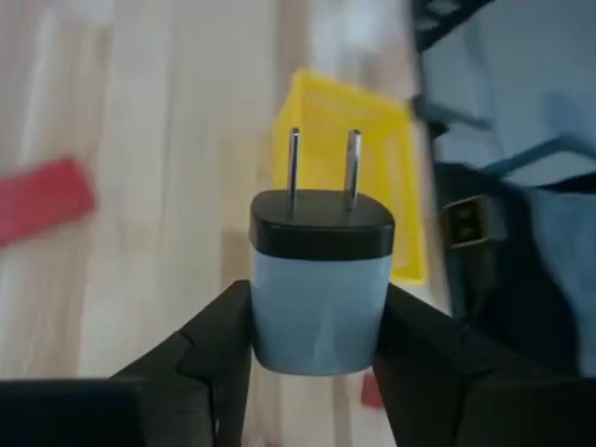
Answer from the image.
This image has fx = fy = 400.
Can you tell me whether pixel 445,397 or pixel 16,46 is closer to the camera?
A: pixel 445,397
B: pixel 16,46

A

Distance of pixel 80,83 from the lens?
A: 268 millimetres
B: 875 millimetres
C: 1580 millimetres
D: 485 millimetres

A

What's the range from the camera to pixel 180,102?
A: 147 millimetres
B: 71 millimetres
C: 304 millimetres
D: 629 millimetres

C

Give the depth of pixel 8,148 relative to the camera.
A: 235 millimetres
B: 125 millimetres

A

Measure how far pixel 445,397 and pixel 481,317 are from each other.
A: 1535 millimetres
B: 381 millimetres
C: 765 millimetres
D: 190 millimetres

B

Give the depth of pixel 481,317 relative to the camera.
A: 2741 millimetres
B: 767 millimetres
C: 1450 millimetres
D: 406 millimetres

D

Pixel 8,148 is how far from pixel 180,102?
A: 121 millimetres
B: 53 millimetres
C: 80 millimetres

A

